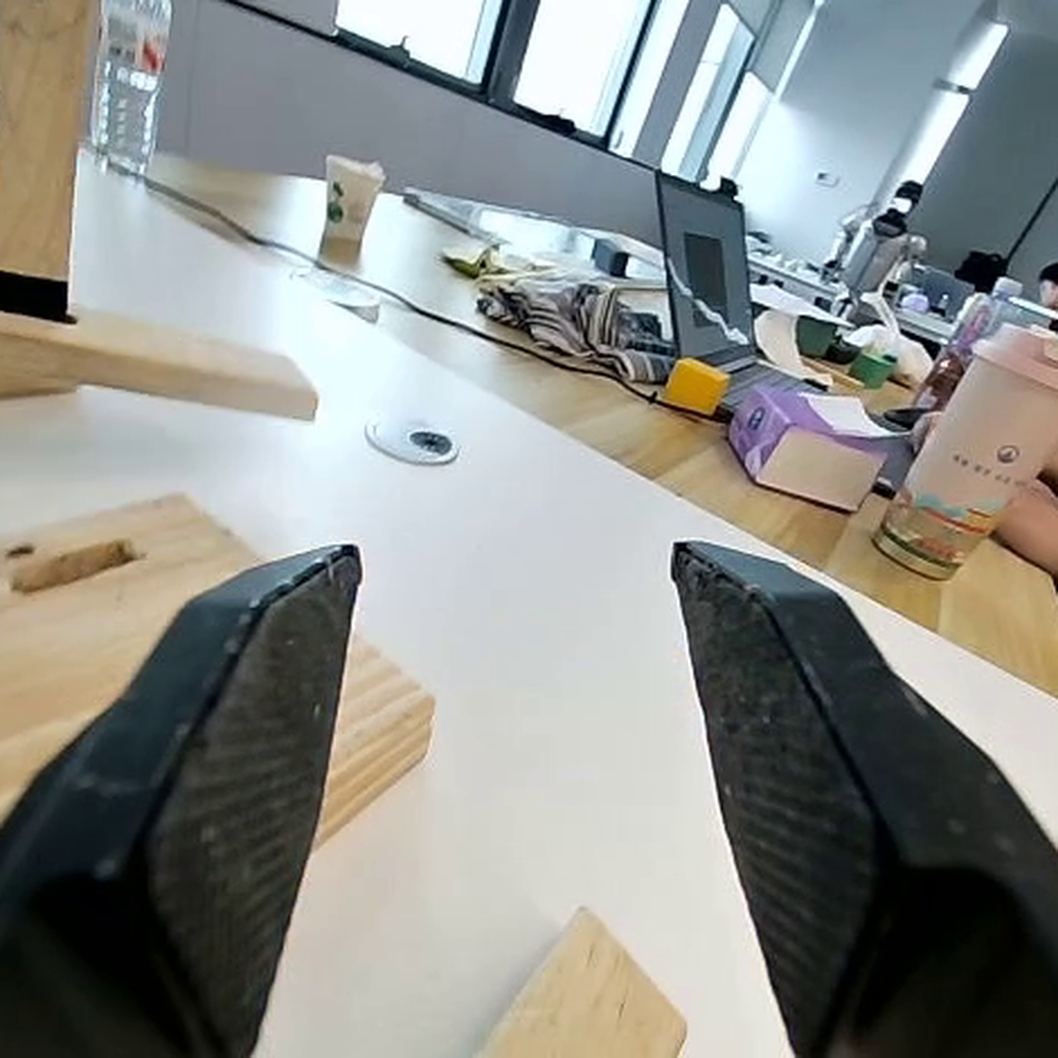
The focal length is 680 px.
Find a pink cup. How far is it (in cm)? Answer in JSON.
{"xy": [978, 440], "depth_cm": 49.6}
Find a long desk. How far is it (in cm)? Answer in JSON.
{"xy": [793, 521], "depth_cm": 56.9}
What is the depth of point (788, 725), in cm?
6.5
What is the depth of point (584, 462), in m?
0.499
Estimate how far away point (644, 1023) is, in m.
0.155
